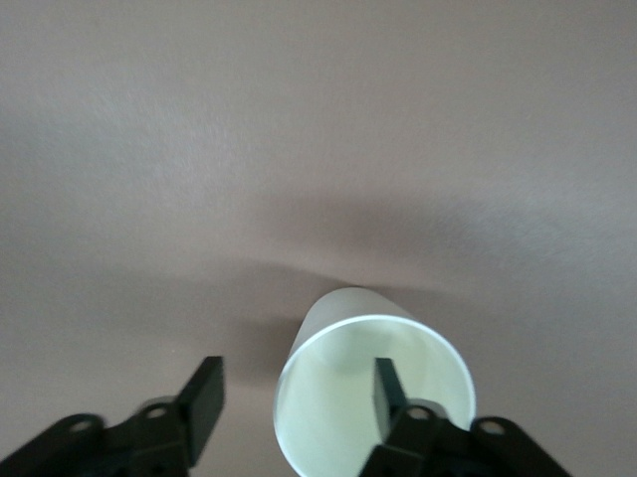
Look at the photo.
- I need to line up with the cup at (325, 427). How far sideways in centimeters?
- right: 1.2 cm
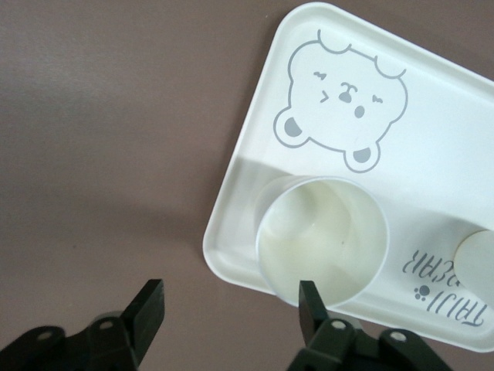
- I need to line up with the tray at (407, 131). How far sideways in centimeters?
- right: 14.0 cm
